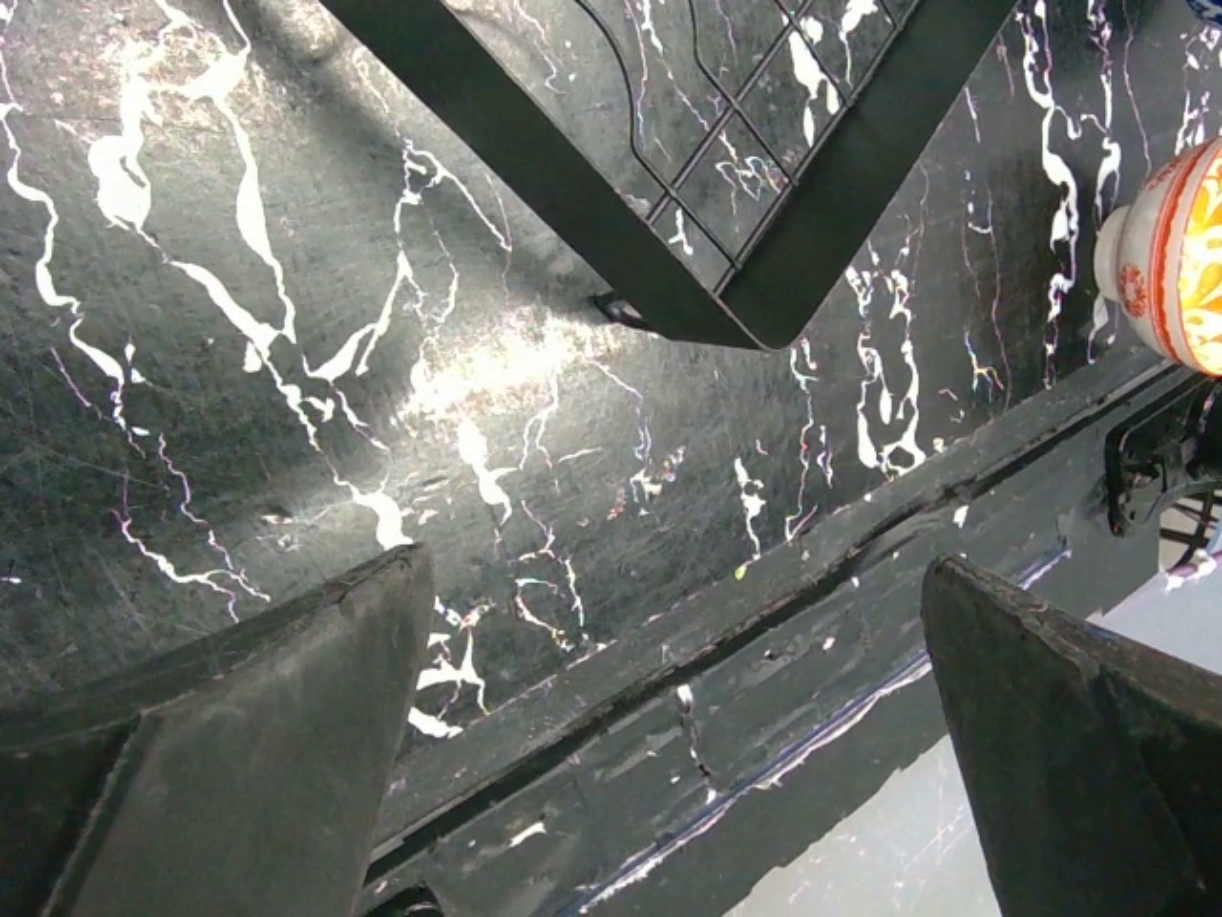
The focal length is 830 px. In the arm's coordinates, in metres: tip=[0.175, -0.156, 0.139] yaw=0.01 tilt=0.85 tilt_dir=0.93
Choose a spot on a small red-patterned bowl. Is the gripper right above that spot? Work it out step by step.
Small red-patterned bowl: at (1156, 262)
Spot straight below the gripper: (438, 442)
Error right in the image: about 0.312 m
Error up in the image: about 0.057 m
Image right, in the arm's axes = (cos(yaw), sin(yaw)) = (cos(0.01), sin(0.01)) = (1.000, 0.010)
Image up, in the arm's axes = (-sin(yaw), cos(yaw)) = (-0.010, 1.000)
Move = error right * image right + error up * image up = 0.312 * (1.000, 0.010) + 0.057 * (-0.010, 1.000) = (0.311, 0.060) m
New position = tip + move = (0.175, -0.156) + (0.311, 0.060) = (0.486, -0.096) m
Length of the move = sqrt(0.311^2 + 0.060^2) = 0.317 m
Lined up (within 0.02 m)? 0.317 >= 0.02, so no
